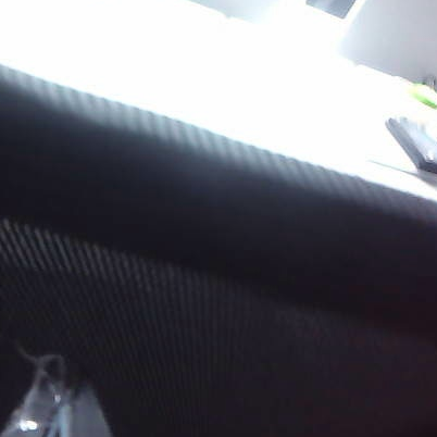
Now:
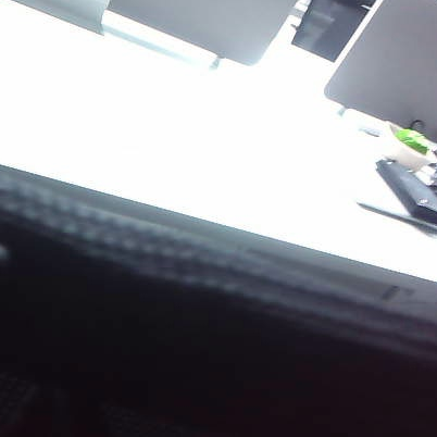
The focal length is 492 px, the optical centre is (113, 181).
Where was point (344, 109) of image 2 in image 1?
[356, 67]
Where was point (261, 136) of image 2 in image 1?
[269, 95]
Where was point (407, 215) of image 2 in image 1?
[415, 171]
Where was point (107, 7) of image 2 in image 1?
out of view
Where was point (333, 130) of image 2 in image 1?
[344, 89]
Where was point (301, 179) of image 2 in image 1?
[308, 136]
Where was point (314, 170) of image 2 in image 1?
[322, 127]
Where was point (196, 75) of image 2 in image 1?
[204, 37]
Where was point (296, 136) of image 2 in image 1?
[305, 95]
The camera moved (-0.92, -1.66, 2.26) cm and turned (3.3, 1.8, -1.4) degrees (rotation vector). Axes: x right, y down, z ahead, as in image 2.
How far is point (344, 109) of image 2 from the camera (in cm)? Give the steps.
Match in image 1: (356, 67)
Lens distortion: small
Without the rotation = (356, 67) rotated by (-3.3, -1.8, 1.4) degrees = (337, 104)
Shift in x = 337 - 344 = -7 px, too small to triangulate
Depth by eye ≈ 139.4 cm
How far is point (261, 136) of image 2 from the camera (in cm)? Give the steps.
Match in image 1: (269, 95)
Lens distortion: small
Without the rotation = (269, 95) rotated by (-3.3, -1.8, 1.4) degrees = (253, 128)
Shift in x = 253 - 261 = -8 px, too small to triangulate
Depth by eye ≈ 94.2 cm
